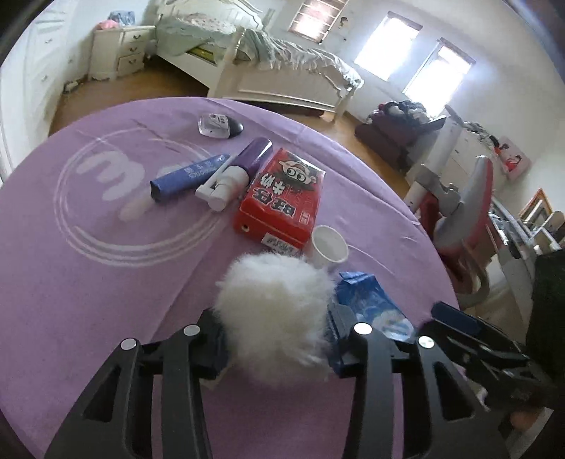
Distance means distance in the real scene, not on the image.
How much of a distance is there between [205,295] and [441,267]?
1.053 ft

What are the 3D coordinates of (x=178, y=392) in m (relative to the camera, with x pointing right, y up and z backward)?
(-0.028, -0.044, -0.045)

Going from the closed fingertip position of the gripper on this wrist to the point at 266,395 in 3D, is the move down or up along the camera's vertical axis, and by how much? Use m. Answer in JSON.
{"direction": "down", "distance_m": 0.049}

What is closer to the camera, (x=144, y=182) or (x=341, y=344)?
(x=341, y=344)

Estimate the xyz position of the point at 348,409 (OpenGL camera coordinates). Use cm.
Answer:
(4.5, -11.0, -10.0)

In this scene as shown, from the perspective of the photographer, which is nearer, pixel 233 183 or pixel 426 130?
pixel 233 183

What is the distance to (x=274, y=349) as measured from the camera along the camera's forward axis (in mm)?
78

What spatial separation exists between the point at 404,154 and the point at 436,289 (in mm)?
2785

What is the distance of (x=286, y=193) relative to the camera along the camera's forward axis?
0.148m

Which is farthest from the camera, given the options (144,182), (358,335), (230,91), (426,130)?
(426,130)

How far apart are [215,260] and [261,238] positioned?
35mm

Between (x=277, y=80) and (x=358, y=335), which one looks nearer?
(x=358, y=335)

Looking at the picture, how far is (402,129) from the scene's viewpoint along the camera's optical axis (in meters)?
2.114

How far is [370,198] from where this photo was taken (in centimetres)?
26.4

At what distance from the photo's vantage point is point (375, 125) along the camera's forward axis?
2.325 m

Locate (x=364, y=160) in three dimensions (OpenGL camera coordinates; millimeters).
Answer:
(931, 804, -2069)

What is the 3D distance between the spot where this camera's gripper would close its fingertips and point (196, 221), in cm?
7.1

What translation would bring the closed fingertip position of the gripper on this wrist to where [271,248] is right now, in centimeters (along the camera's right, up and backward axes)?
(-0.4, 2.6, -2.1)

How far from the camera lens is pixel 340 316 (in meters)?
0.086

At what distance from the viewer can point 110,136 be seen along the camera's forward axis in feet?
0.476

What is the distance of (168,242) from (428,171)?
2.875 ft

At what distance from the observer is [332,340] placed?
0.078m

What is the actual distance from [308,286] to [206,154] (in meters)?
0.154

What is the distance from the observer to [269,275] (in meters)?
0.094

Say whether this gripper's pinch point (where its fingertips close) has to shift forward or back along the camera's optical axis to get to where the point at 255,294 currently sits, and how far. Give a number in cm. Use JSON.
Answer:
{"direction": "back", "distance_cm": 4.4}

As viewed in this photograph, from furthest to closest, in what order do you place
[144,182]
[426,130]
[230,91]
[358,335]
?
[426,130]
[230,91]
[144,182]
[358,335]
